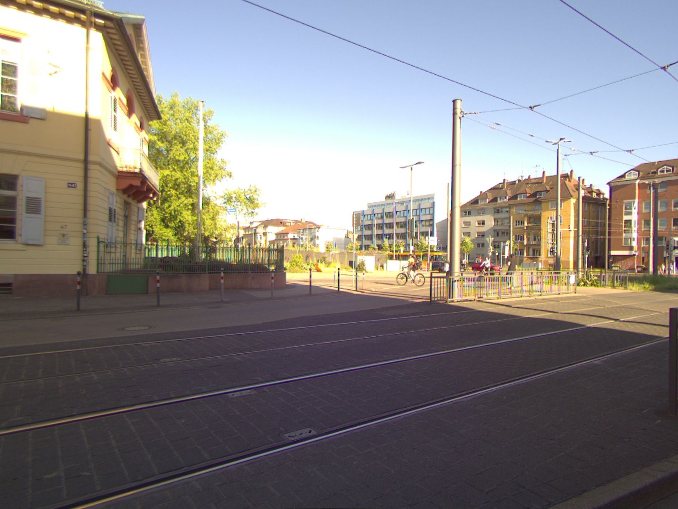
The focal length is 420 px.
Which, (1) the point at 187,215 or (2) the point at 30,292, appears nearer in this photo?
(2) the point at 30,292

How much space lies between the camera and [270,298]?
1393 cm

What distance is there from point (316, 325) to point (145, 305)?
6061 mm

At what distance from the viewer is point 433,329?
792 cm

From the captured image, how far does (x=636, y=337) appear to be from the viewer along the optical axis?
25.0ft

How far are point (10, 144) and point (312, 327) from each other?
11.4 metres

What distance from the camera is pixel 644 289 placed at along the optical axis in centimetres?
1956

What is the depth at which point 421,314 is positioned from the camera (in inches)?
400

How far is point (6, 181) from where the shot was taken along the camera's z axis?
51.4 ft

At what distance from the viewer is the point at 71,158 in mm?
13442

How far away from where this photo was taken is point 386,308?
11.0 metres

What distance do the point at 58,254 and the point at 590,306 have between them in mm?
16494

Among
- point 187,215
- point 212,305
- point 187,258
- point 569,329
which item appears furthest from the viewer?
point 187,215

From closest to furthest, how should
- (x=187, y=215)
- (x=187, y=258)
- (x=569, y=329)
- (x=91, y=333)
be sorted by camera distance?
(x=91, y=333), (x=569, y=329), (x=187, y=258), (x=187, y=215)

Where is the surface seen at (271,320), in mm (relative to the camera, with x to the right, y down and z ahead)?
(-1418, 1339, 8707)

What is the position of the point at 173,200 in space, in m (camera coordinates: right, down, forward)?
(-20.65, -6.47, 51.76)

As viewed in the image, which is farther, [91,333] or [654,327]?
[654,327]

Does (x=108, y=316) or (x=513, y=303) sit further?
(x=513, y=303)

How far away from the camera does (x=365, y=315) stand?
9.79 m

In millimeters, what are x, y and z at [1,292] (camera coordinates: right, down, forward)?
(-10233, 1110, 12491)

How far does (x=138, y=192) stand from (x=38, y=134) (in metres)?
6.31

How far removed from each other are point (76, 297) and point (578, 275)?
2377 centimetres

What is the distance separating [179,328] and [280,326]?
1874 mm
